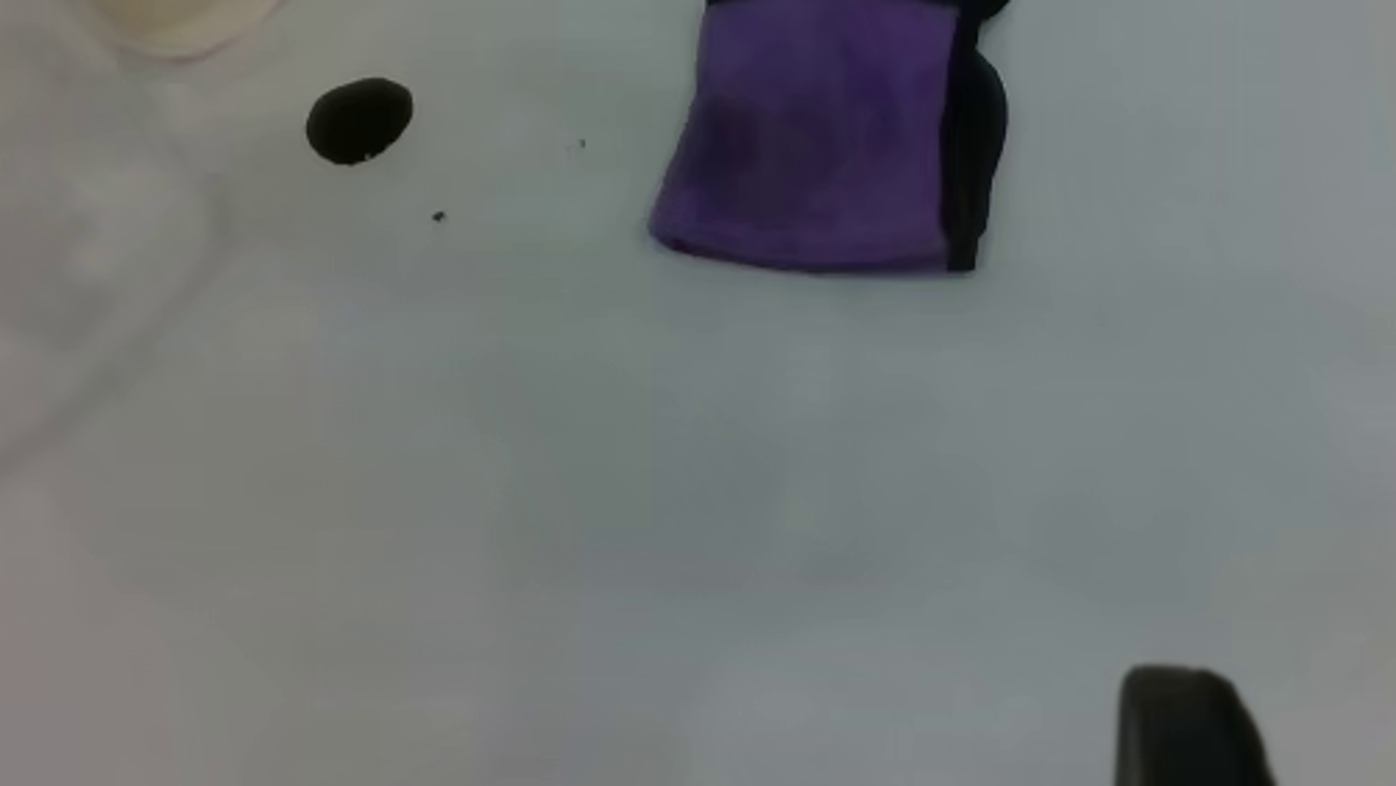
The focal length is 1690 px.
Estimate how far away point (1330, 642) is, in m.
0.495
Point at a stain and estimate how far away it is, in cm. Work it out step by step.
Position in the image: (358, 118)
Edges: (307, 121), (408, 121)
Size in the image = 408 − 307 = 101 px
Actual size ≈ 3.6 cm
Distance = focal length × actual size ÷ size in the image = 1690 × 3.6 ÷ 101 = 60.2 cm
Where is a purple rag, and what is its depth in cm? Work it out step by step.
Position in the image: (840, 146)
Edges: (698, 88), (1003, 121)
Size in the image = √((1003 − 698)² + (121 − 88)²) = 307 px
Actual size ≈ 10.8 cm
Distance = focal length × actual size ÷ size in the image = 1690 × 10.8 ÷ 307 = 59.5 cm
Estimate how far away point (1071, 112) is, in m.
0.591
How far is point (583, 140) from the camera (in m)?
0.600
